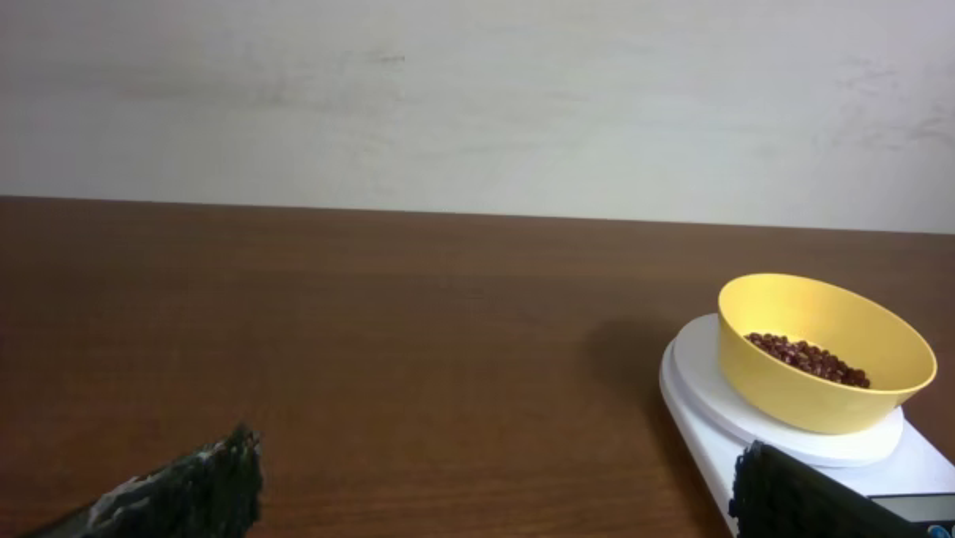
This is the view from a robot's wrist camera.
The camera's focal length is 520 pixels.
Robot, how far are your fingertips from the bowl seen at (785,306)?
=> 333 mm.
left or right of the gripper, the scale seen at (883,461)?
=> Right.
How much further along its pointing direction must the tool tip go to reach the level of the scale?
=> 154 mm.
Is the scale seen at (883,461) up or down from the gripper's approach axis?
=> Down.
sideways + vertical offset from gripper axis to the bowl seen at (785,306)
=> Right by 198 mm, then down by 100 mm.
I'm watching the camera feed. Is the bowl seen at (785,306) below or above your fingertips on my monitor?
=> Above.
